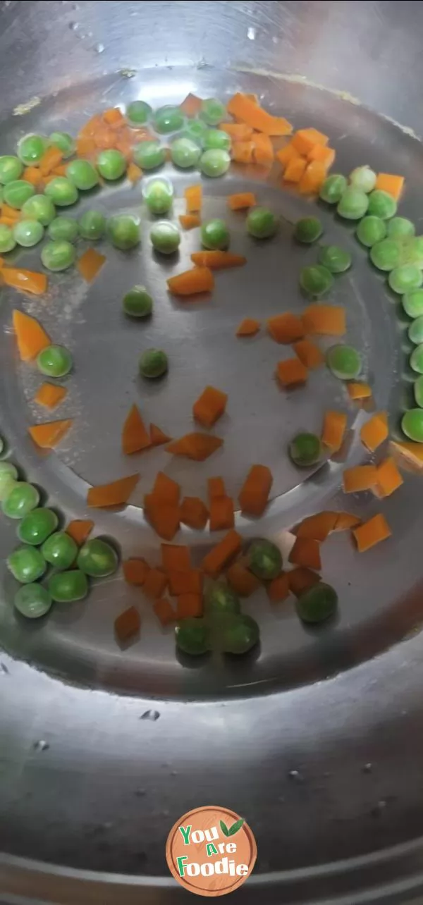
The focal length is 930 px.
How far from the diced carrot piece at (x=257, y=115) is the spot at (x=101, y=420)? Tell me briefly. It comes to 98 mm.
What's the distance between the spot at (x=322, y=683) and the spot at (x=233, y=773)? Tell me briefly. Estimated: 27 mm.
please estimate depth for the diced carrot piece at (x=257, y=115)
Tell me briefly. Approximately 256 mm.
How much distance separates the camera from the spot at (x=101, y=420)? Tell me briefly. Estimated at 225 mm.
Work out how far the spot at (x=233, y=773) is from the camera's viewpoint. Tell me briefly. 192 mm from the camera.
